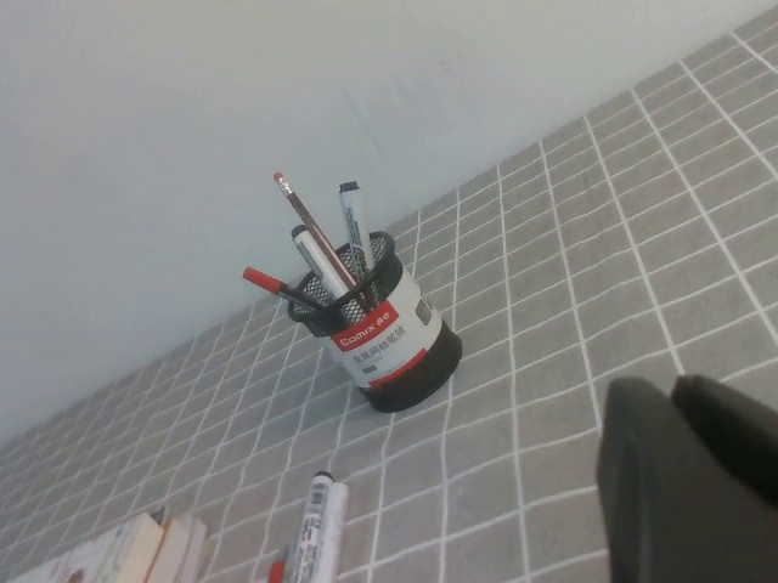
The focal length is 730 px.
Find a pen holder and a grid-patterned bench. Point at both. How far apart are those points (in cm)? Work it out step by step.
Pen holder: at (387, 346), depth: about 50.7 cm
Grid-patterned bench: at (584, 279), depth: about 52.2 cm
Offset in the image plane: about 14.7 cm
Depth offset = 52.2 - 50.7 = 1.5 cm
Total distance = sqrt(offset in the image plane^2 + depth offset^2) = sqrt(14.7^2 + 1.5^2) = 14.8 cm
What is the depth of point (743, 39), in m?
0.660
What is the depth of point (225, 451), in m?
0.658
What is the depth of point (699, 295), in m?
0.435
